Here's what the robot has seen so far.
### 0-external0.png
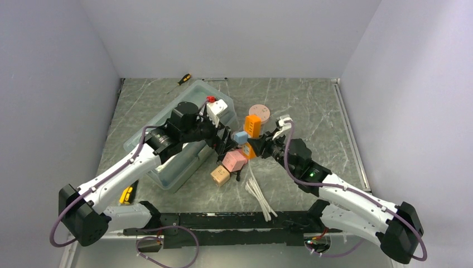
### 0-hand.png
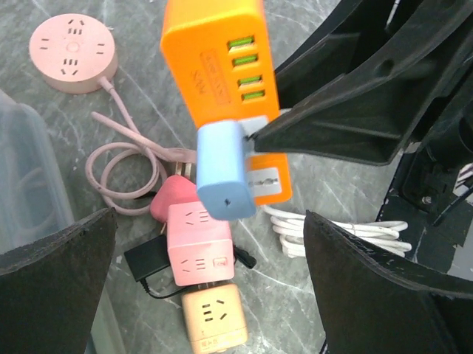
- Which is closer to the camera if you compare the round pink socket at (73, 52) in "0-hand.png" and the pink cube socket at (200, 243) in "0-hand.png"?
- the pink cube socket
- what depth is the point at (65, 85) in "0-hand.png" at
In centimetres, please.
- Its depth is about 38.1 centimeters.
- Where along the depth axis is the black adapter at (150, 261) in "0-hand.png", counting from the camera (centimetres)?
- Maybe 33.7 centimeters.
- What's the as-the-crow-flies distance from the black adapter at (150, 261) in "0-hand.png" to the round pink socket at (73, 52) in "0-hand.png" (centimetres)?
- 27.2 centimeters or so.
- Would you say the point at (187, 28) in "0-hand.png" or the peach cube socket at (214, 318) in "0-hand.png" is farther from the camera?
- The more distant is the peach cube socket at (214, 318) in "0-hand.png".
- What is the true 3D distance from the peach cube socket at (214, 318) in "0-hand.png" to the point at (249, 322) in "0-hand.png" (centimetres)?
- Approximately 7.7 centimeters.
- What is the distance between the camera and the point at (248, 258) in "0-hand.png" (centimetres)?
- 37.0 centimeters, roughly.
